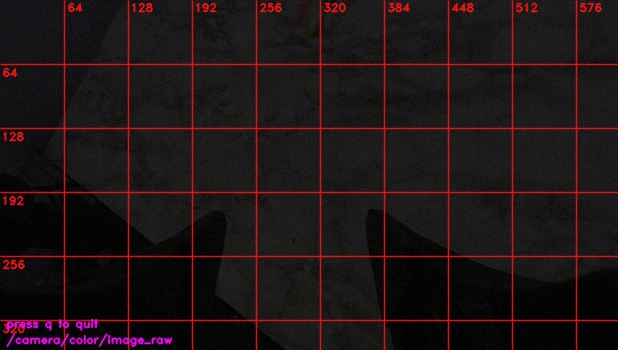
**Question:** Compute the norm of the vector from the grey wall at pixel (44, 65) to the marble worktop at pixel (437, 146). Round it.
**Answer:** 73 cm.

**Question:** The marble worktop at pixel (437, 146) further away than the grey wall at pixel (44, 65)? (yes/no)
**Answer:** No.

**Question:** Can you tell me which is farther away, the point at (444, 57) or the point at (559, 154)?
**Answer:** The point at (444, 57).

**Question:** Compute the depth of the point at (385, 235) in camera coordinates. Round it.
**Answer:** 12 cm.

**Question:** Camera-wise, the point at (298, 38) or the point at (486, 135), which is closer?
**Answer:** The point at (486, 135).

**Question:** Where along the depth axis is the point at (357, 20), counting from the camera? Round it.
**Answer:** 35 cm.

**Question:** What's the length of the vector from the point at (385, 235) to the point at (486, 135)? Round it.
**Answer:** 20 cm.

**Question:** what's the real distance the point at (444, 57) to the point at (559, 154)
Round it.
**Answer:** 13 cm.

